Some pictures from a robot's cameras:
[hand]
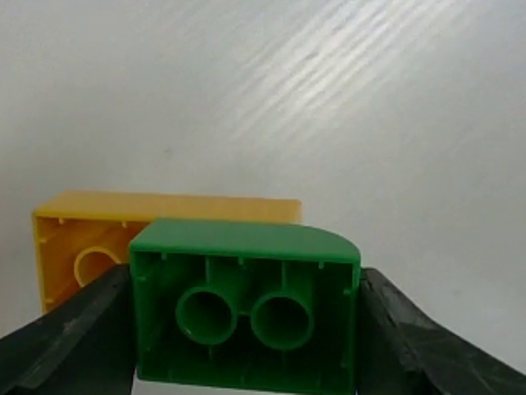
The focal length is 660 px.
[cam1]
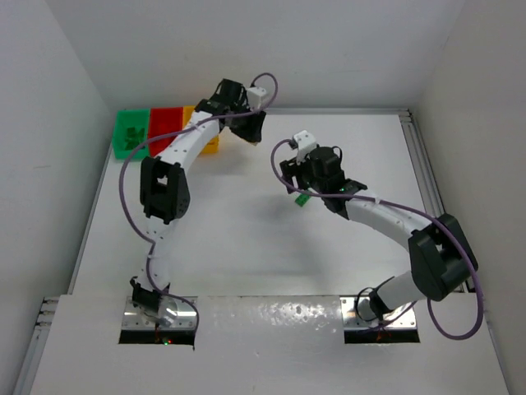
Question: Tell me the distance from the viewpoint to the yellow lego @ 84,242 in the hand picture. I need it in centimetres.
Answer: Approximately 17.4 cm.

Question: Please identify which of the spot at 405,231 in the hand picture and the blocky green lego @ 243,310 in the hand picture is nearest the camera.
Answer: the blocky green lego @ 243,310 in the hand picture

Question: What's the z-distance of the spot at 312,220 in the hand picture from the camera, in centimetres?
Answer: It's 27.6 cm away.

